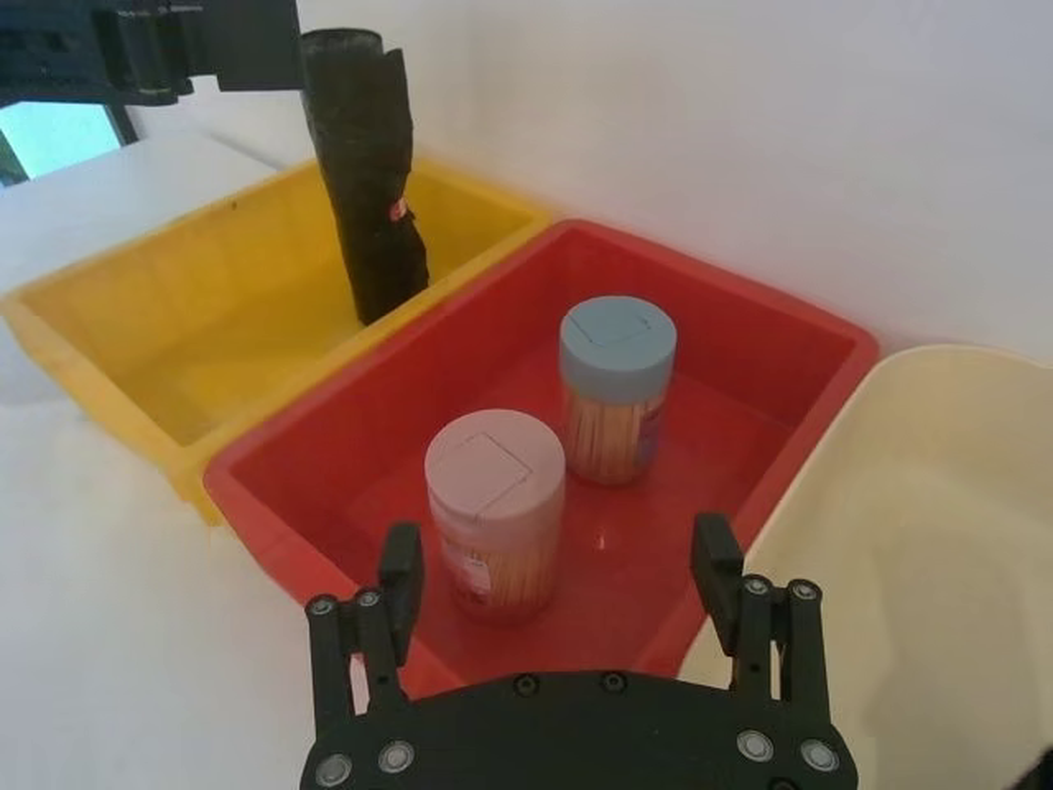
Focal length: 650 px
Work out how long the pink-lidded jar at pixel (494, 512) is.

3.2 in

Would the pink-lidded jar at pixel (494, 512) make it through a 2.3 in-wide passage?

Yes

How distant is the pink-lidded jar at pixel (494, 512) from the blue-lidded jar at pixel (617, 385)?

3.3 in

If you measured from the camera, would the blue-lidded jar at pixel (617, 385) or the pink-lidded jar at pixel (494, 512) be closer?

The pink-lidded jar

